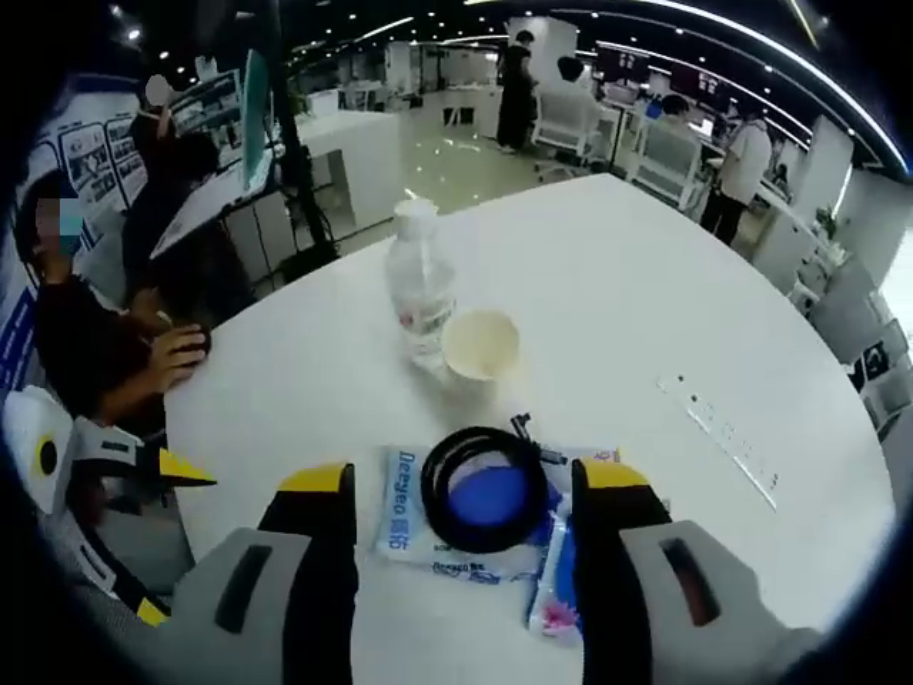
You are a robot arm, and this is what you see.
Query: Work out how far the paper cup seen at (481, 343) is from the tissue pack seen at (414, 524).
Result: approx 0.163m
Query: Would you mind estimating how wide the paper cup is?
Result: Maybe 0.061m.
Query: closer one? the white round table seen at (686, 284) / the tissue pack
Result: The tissue pack is closer.
